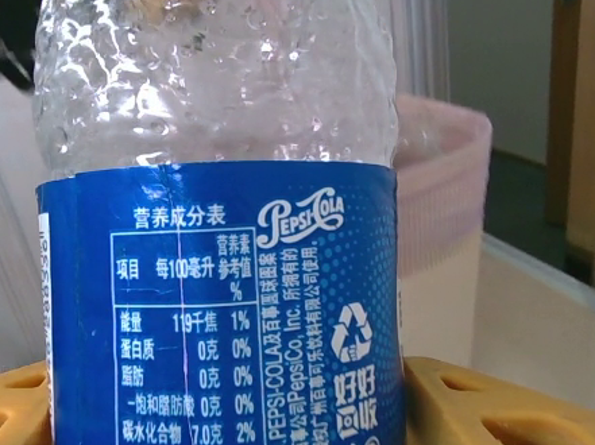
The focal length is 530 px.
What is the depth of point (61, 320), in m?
0.065
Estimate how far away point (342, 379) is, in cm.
6.1
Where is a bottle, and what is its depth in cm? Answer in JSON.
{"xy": [216, 124], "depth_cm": 6.4}
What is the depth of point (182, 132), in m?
0.063
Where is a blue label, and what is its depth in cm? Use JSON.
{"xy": [225, 362], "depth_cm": 5.7}
